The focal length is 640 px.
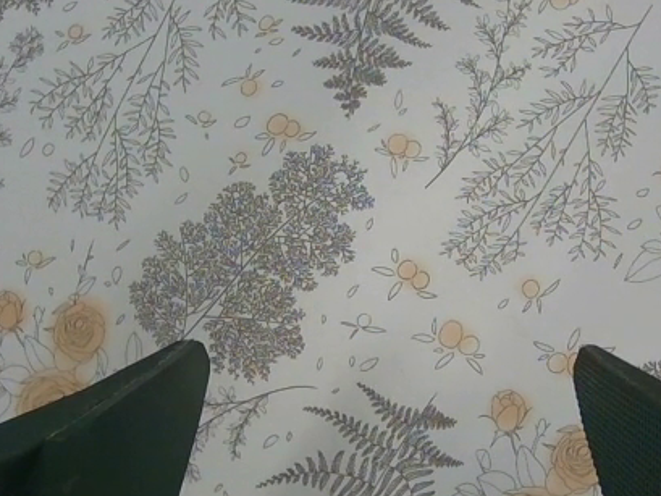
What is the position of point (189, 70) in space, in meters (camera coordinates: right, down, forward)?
(-0.070, -0.089, 0.329)

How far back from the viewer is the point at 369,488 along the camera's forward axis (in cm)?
29.1

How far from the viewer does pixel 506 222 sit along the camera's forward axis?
0.967ft

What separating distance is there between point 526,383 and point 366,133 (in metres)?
0.14

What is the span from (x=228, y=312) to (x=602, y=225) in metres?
0.18

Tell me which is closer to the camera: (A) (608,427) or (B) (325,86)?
(A) (608,427)

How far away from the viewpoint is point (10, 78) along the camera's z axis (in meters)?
0.34

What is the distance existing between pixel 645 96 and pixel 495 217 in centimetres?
9.2

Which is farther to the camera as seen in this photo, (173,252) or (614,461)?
(173,252)

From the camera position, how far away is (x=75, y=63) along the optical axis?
340 millimetres

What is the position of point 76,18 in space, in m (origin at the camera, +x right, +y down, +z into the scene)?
(-0.129, -0.117, 0.343)

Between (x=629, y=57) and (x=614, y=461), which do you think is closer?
(x=614, y=461)

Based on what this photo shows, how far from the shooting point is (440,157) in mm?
304

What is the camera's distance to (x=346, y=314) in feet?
0.99

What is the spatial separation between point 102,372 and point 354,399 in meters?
0.12

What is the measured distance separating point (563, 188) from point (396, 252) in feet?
0.28

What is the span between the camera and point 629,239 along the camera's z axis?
285 millimetres

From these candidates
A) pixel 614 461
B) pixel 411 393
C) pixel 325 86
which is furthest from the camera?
pixel 325 86

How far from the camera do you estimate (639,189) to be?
0.940ft

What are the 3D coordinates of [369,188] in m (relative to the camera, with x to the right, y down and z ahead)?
(0.019, -0.029, 0.308)

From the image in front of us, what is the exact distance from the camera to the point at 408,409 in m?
0.29

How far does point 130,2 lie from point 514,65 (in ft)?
0.65

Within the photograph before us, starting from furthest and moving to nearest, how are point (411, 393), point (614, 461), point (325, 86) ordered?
1. point (325, 86)
2. point (411, 393)
3. point (614, 461)
